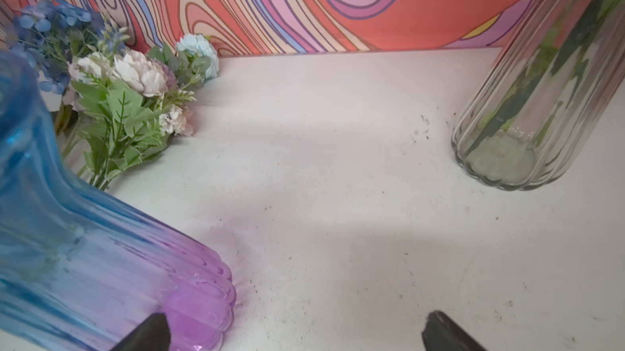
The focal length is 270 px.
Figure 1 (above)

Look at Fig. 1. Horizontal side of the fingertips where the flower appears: left
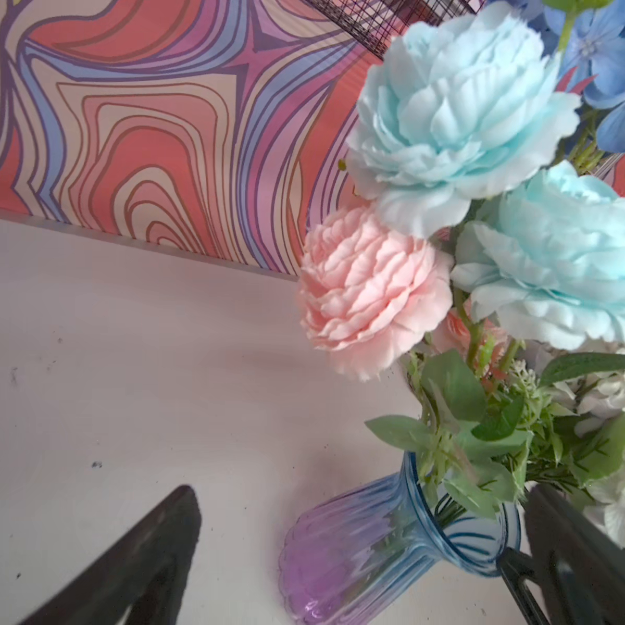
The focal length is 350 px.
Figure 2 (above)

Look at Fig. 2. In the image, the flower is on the right.
